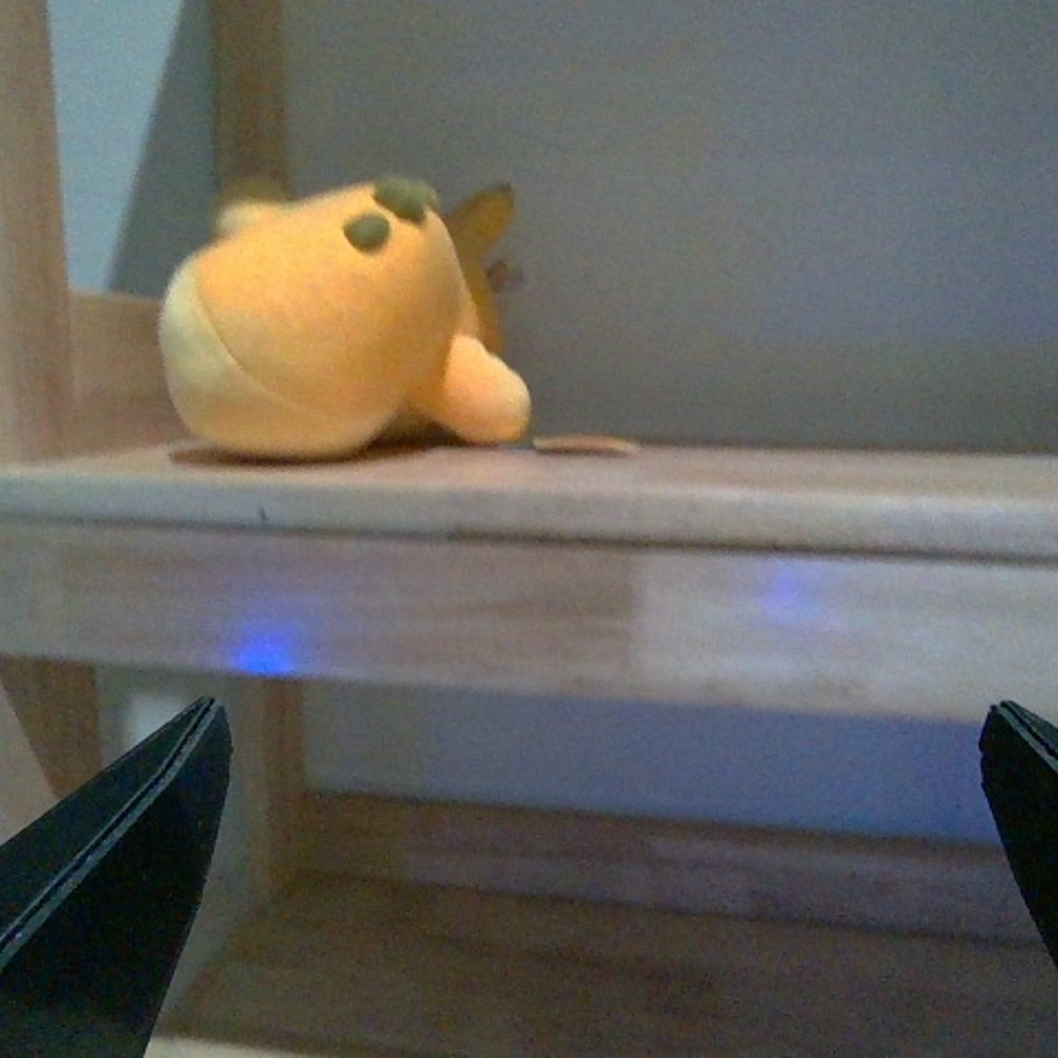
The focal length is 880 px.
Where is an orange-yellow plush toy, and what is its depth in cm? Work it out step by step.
Pixel: (322, 329)
Opposite edges: (328, 195), (351, 452)
Span in pixels = sqrt((351 - 328)^2 + (452 - 195)^2) = 258 px
Real span ≈ 10.3 cm
Distance from the camera = focal length * real span / span in pixels = 880 * 10.3 / 258 = 35.1 cm
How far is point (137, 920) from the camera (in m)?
0.081
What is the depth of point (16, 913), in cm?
6.8
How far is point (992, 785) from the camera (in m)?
0.100
